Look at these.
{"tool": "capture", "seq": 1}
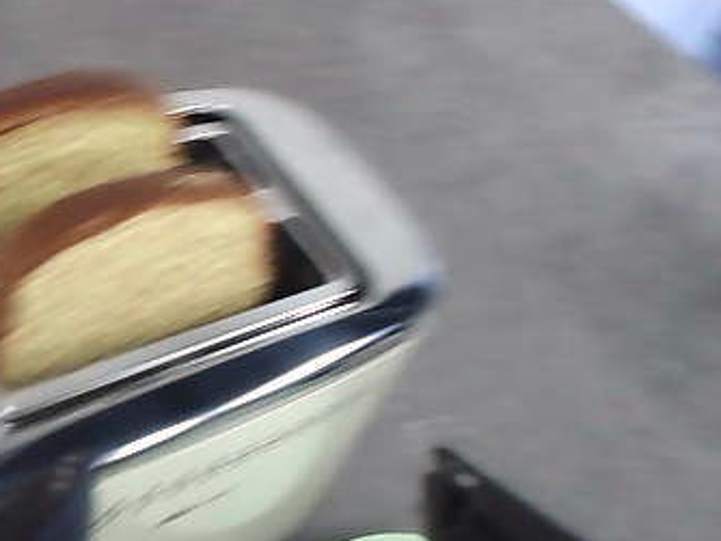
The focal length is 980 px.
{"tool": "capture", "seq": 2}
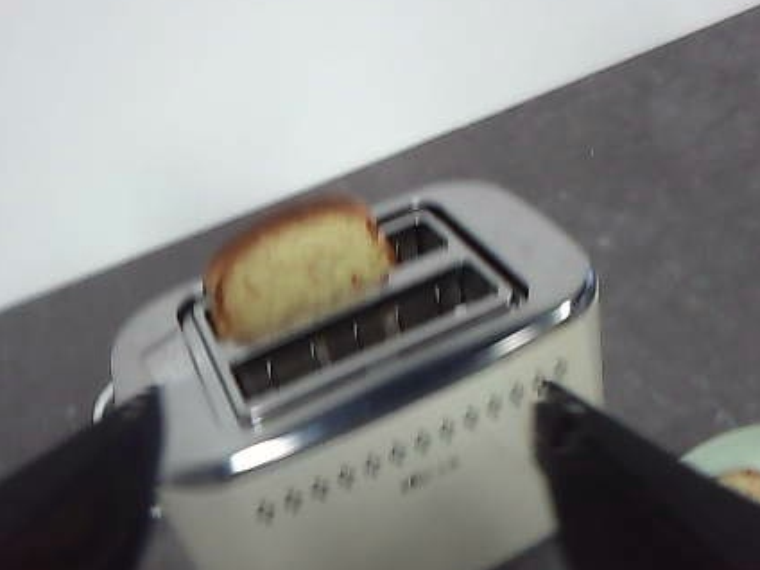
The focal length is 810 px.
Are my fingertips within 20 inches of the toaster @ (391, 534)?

Yes.

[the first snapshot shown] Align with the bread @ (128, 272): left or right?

Left.

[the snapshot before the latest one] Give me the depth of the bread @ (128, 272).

Approximately 12.3 inches.

